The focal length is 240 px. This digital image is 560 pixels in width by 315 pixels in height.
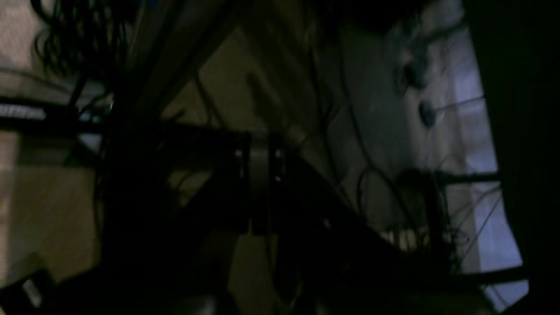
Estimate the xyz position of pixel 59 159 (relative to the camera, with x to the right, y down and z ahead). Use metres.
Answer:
(-0.446, 0.002, 0.488)

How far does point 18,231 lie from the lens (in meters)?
0.439

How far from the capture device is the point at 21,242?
1.451 ft

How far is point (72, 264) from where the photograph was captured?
1.613 ft

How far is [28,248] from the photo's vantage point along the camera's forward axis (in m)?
0.448

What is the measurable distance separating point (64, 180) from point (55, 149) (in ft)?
0.219

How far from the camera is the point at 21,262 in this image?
440mm

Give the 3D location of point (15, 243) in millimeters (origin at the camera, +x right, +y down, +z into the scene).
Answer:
(-487, 158, 436)

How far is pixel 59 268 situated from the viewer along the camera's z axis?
477 millimetres

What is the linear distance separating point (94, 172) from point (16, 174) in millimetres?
121

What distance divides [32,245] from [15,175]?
0.453 feet

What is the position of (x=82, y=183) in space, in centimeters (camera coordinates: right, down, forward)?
(-41.5, 5.2, 50.9)

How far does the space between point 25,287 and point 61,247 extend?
0.266ft

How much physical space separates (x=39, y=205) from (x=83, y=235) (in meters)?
0.099

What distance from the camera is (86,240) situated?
509 millimetres

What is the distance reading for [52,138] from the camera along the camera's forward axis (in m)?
0.482

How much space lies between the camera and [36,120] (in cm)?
46.6

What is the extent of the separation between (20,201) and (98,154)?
0.153m
